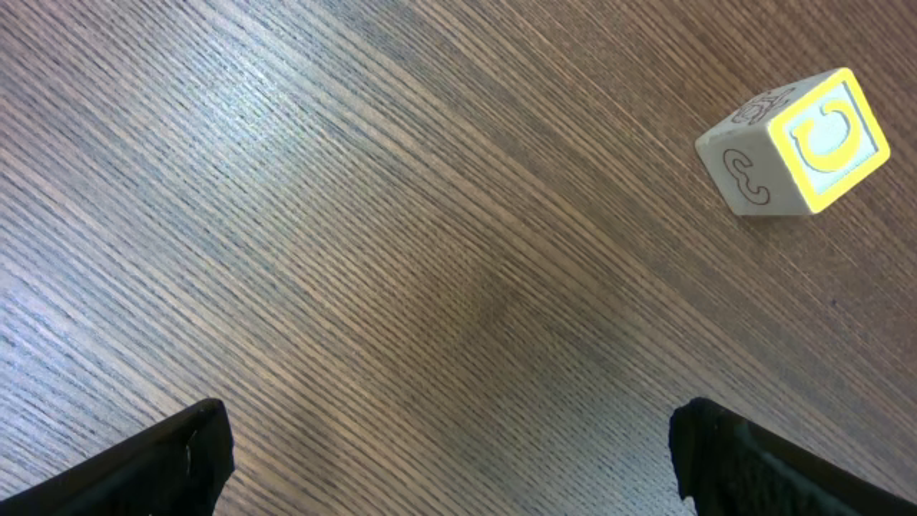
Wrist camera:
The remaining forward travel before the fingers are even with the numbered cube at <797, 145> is 5.7 centimeters.
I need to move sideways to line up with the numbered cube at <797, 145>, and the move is 9.3 centimeters to the right.
